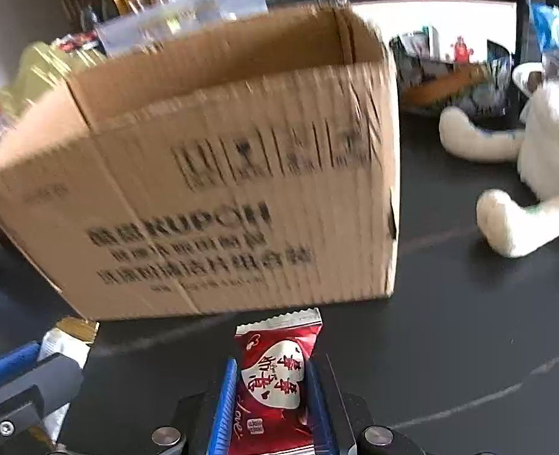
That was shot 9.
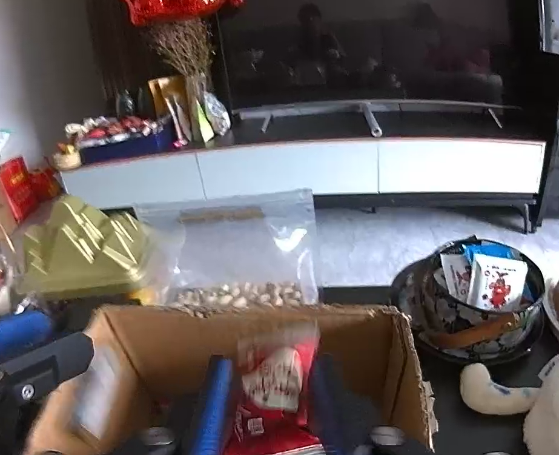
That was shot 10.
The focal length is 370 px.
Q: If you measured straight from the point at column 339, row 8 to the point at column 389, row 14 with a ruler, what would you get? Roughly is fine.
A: about 0.19m
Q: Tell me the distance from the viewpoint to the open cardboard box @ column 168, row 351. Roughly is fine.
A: about 0.29m
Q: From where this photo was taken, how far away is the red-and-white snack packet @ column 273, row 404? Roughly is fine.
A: about 0.10m
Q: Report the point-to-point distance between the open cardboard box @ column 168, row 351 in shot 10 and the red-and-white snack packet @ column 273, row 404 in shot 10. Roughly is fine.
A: about 0.21m
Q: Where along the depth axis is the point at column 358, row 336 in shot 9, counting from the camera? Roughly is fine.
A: about 0.22m
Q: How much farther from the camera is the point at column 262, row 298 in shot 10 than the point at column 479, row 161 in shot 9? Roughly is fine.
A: 0.12m
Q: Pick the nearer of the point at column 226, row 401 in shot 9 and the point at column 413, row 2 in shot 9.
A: the point at column 226, row 401 in shot 9
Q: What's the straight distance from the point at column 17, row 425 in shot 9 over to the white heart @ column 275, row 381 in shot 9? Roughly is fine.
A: about 0.09m
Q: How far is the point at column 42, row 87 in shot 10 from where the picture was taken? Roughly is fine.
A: about 2.41m
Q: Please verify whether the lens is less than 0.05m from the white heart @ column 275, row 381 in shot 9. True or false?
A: false
